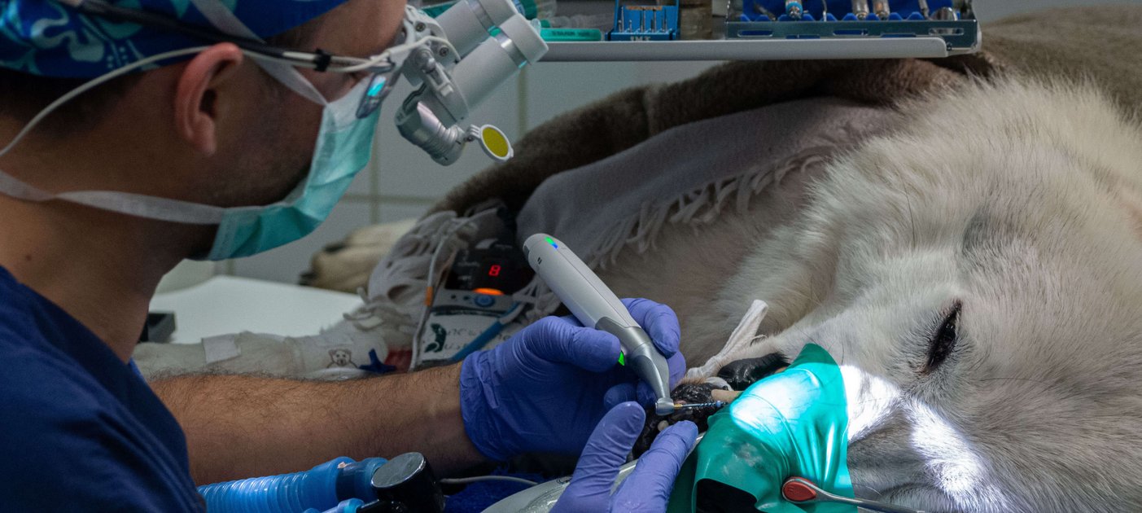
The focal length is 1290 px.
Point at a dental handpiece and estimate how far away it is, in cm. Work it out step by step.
Location: (601, 311)
Opposite edges: (532, 235), (674, 409)
Apparent size = sqrt((674 - 532)^2 + (409 - 235)^2) = 225 px
Real size ≈ 15.7 cm
Depth = focal length * real size / apparent size = 1290 * 15.7 / 225 = 90.0 cm
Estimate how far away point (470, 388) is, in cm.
96.9
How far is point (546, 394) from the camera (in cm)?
93.1
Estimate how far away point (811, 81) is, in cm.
111.5
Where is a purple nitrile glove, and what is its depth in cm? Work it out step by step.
Location: (556, 382)
Opposite edges: (465, 423), (677, 329)
Apparent size = sqrt((677 - 465)^2 + (423 - 329)^2) = 232 px
Real size ≈ 16.8 cm
Depth = focal length * real size / apparent size = 1290 * 16.8 / 232 = 93.4 cm
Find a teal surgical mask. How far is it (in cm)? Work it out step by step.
Location: (308, 195)
Opposite edges: (223, 258), (378, 110)
Apparent size = sqrt((378 - 223)^2 + (258 - 110)^2) = 214 px
Real size ≈ 13.1 cm
Depth = focal length * real size / apparent size = 1290 * 13.1 / 214 = 79.0 cm
